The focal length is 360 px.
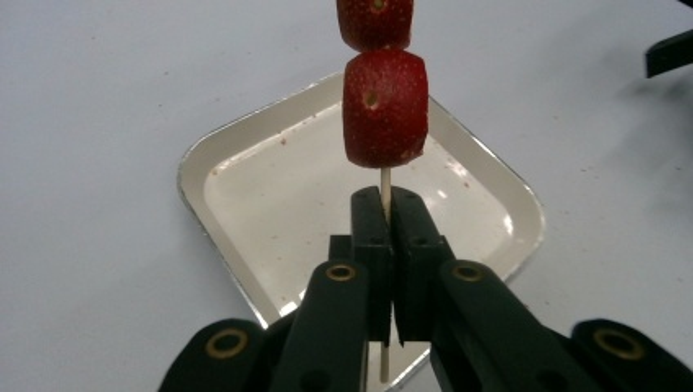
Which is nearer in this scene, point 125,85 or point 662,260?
point 662,260

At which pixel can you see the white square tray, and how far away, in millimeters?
[245,188], 192 millimeters

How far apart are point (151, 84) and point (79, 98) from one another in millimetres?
41

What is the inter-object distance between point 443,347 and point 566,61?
29.5cm

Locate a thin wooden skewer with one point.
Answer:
(386, 185)

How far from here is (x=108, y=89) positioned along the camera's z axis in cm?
21.9

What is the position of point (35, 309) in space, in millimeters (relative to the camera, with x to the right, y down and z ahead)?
(-137, 50, 155)

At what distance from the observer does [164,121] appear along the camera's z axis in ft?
0.69

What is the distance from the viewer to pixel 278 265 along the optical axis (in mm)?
172

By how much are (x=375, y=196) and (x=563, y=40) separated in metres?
0.29

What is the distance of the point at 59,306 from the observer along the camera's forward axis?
0.512 feet

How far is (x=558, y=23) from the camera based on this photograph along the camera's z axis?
0.31 meters

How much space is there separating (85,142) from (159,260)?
8.8 cm

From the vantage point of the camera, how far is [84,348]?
14.9cm

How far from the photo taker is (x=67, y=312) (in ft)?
0.51

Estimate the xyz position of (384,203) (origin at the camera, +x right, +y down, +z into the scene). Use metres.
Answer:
(0.010, 0.002, 0.094)

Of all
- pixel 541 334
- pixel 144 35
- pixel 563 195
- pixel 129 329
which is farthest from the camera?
pixel 144 35

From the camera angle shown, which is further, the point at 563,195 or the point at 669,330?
the point at 563,195

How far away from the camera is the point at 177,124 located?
0.21m
